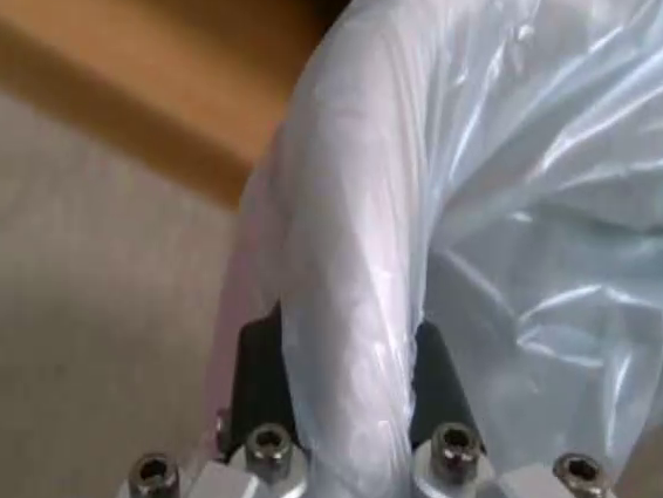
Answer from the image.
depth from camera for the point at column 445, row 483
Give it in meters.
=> 0.09m
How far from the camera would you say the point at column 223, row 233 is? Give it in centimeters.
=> 51cm
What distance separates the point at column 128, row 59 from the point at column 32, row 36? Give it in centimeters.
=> 7cm
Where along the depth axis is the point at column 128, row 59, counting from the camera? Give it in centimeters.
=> 43cm
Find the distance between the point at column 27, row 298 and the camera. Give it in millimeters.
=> 387mm
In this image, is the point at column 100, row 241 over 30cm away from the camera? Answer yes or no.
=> Yes
